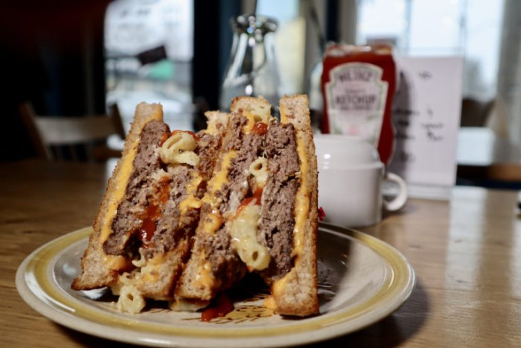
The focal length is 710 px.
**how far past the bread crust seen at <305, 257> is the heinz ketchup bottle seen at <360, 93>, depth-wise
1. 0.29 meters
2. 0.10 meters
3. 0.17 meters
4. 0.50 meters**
1

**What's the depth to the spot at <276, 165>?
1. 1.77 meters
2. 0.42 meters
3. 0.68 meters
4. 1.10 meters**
2

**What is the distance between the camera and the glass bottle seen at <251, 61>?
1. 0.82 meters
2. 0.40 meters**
1

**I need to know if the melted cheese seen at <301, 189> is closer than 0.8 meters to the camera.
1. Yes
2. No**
1

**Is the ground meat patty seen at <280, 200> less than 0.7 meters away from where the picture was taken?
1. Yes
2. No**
1

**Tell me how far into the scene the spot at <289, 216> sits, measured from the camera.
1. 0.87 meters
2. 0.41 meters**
2

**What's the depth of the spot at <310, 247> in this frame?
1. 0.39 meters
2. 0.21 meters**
1

